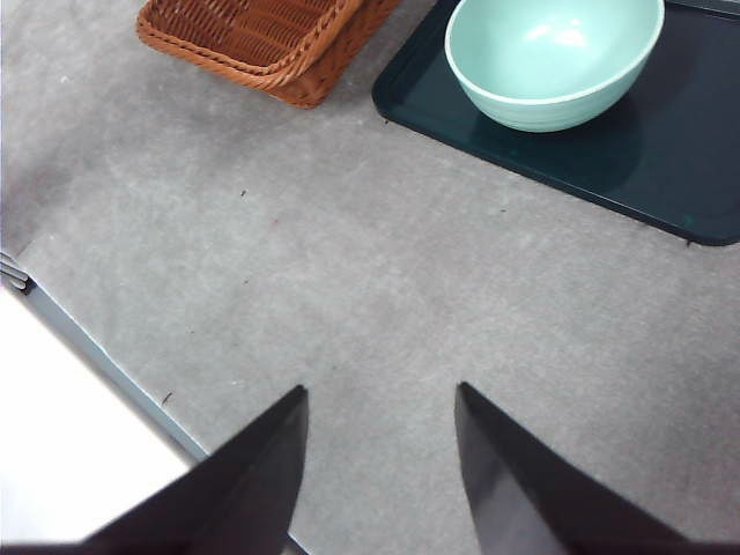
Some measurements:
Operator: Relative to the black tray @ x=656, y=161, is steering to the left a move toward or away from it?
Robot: away from
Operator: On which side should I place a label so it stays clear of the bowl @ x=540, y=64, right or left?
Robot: left
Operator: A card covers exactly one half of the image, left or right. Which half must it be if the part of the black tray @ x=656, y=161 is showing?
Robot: left
